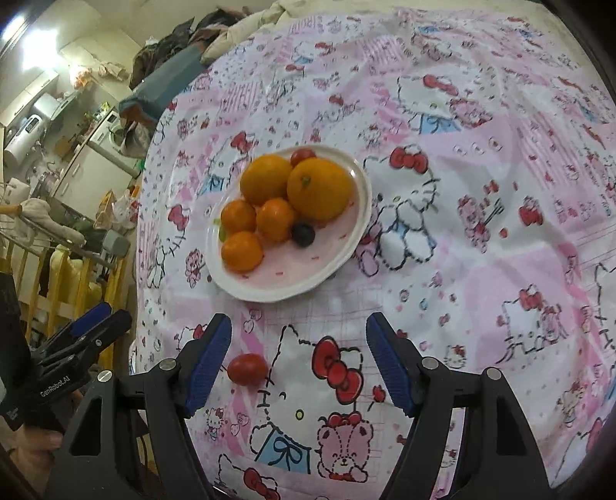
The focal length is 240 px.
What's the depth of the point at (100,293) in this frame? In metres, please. approximately 1.335m
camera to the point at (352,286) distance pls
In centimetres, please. approximately 19.7cm
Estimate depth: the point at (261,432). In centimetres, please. approximately 16.8cm
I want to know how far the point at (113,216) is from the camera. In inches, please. approximately 61.1in
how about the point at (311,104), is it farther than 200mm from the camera yes
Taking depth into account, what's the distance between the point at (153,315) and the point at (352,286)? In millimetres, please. approximately 265mm
